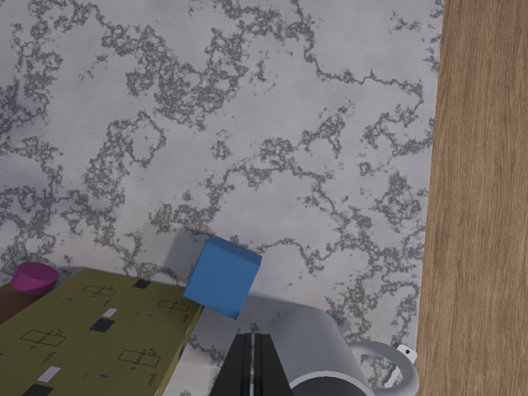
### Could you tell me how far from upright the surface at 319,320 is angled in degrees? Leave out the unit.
0

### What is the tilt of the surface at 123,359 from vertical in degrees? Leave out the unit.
12

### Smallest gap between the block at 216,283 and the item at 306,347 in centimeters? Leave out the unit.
3.5

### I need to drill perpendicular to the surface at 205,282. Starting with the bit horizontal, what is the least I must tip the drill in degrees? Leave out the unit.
90

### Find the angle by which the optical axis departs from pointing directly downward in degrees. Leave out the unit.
2

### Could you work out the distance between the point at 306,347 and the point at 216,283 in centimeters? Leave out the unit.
8.1

